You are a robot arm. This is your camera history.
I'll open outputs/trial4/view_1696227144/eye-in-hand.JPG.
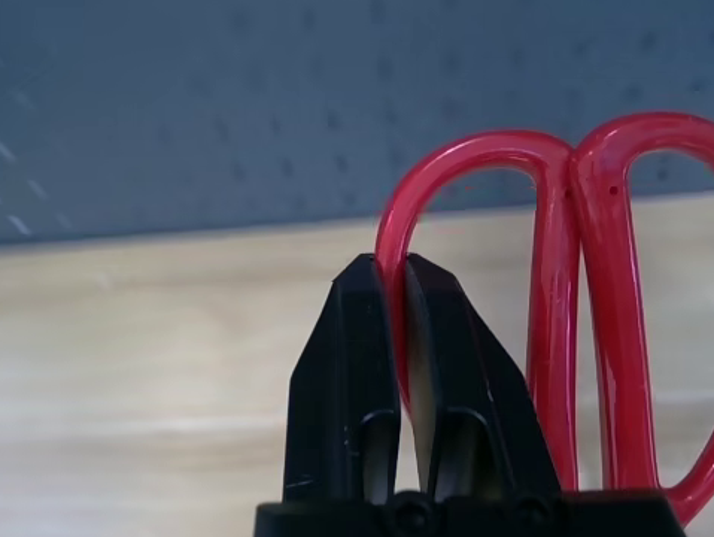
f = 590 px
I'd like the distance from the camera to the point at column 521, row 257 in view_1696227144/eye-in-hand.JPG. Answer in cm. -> 29.4 cm
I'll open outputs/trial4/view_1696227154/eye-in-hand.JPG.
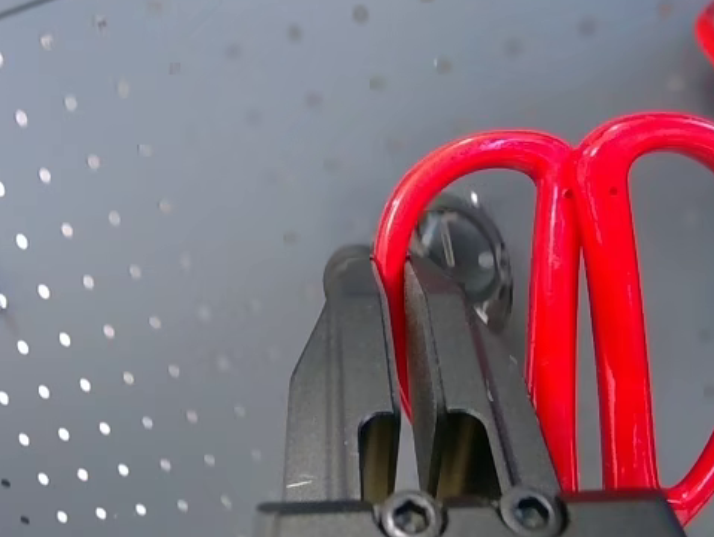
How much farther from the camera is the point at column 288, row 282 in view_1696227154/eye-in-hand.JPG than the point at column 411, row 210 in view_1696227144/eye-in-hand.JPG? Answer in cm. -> 10.7 cm
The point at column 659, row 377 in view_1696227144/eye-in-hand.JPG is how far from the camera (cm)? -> 24.7 cm
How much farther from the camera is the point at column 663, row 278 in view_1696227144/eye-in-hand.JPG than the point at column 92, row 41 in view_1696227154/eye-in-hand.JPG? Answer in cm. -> 5.3 cm
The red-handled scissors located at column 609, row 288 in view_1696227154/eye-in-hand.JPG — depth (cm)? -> 11.7 cm
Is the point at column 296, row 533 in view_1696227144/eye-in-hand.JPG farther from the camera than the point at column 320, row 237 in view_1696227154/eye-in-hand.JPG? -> no
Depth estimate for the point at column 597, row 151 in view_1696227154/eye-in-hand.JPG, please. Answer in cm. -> 11.7 cm
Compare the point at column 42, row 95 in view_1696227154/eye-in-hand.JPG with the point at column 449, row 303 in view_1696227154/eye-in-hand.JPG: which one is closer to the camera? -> the point at column 449, row 303 in view_1696227154/eye-in-hand.JPG
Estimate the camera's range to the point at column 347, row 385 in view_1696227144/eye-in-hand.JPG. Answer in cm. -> 9.2 cm
